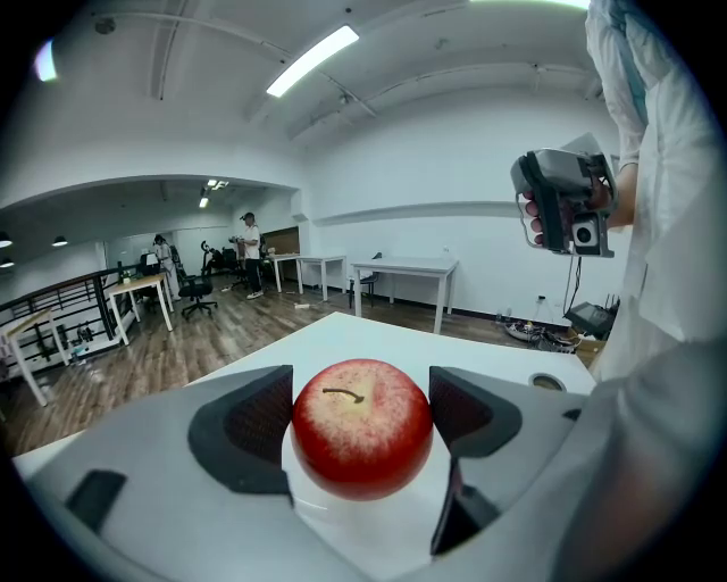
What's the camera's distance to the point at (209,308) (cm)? 220 cm
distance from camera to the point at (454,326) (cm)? 194 cm
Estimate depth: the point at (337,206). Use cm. 290 cm
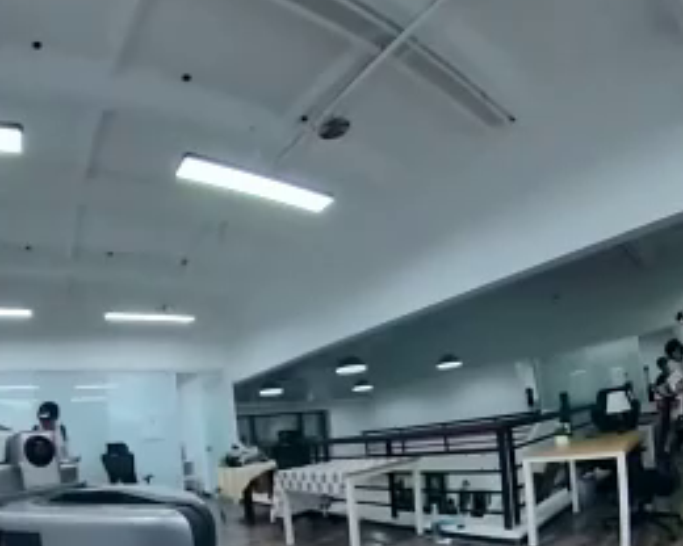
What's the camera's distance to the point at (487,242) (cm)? 339 cm
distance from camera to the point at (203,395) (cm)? 540 cm
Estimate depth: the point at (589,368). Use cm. 614 cm
